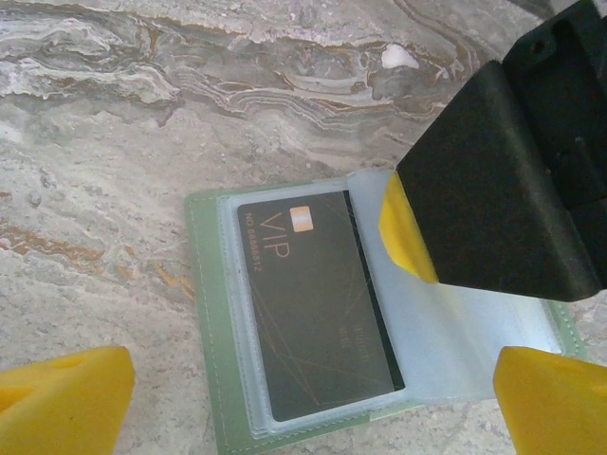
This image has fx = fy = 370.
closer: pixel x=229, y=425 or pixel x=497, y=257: pixel x=497, y=257
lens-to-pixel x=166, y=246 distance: 15.9 centimeters
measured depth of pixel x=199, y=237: 15.3 centimeters
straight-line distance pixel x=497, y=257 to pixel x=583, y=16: 5.6 centimeters
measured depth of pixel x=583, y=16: 7.9 centimeters
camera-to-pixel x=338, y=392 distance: 14.1 centimeters
